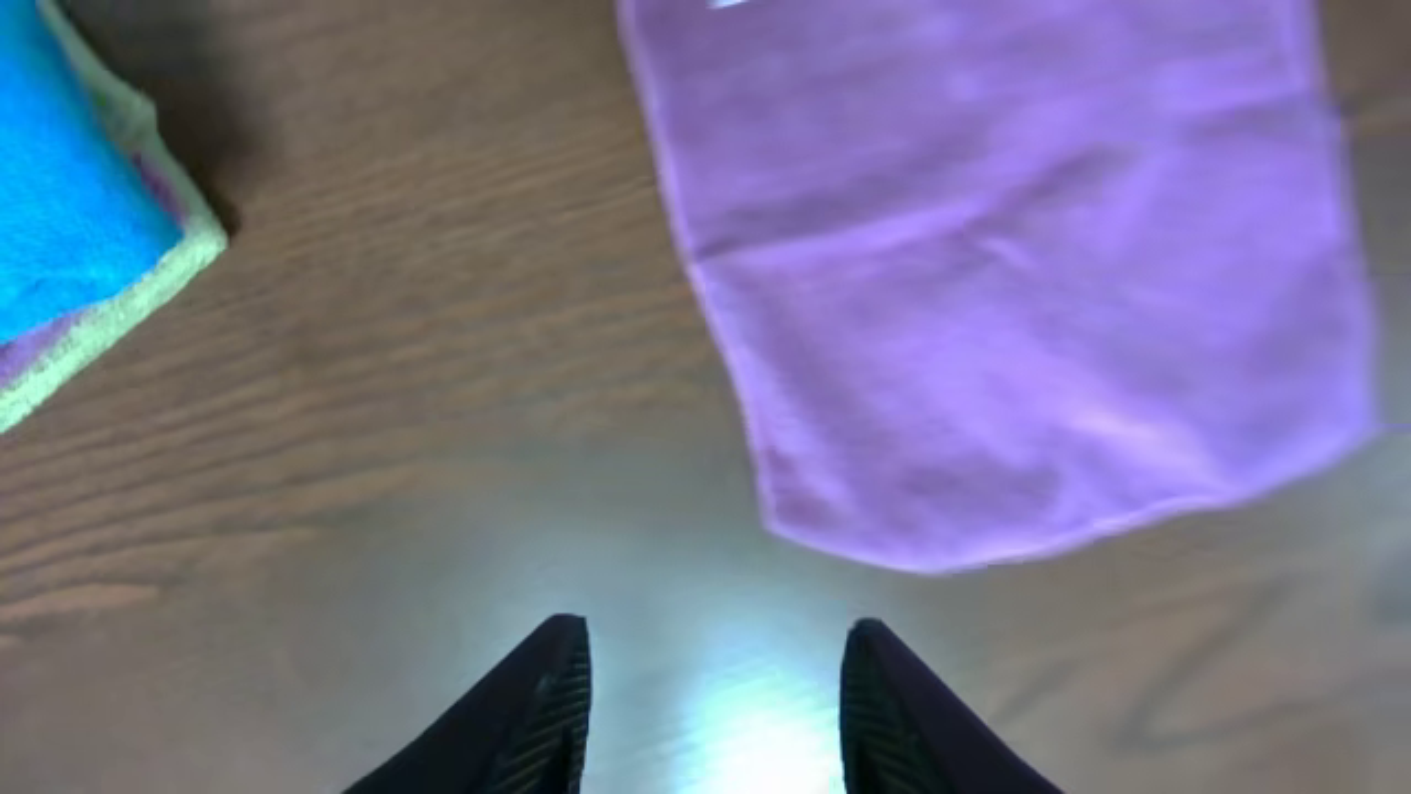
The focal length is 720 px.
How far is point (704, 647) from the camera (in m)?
0.320
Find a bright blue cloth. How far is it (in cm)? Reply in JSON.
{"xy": [91, 230], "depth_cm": 21.3}
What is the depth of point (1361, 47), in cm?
32.2
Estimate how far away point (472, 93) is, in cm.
29.9
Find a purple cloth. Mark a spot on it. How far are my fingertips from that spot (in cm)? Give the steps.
Where the fingertips would meet: pixel (703, 652), depth ≈ 9.5 cm
Purple cloth: pixel (1006, 199), depth ≈ 31.4 cm
Forward = object depth − fingertip depth = 31.4 − 9.5 = 21.9 cm
Right of the fingertips ≈ 13.1 cm
Down from the fingertips ≈ -12.1 cm
Distance = √(forward² + right² + down²) = √(21.9² + 13.1² + (-12.1)²) = 28.2 cm
